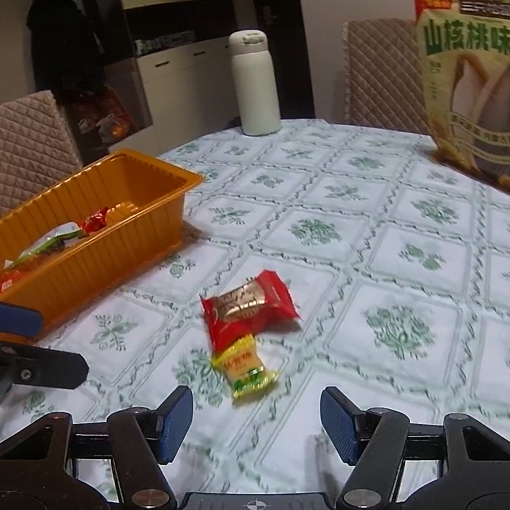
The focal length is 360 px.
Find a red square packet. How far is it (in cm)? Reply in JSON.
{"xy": [247, 310], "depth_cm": 23.5}
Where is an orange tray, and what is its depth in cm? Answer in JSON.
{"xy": [145, 187], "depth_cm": 39.1}
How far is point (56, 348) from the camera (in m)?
0.271
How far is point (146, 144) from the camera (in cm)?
210.7
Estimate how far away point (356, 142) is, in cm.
48.6
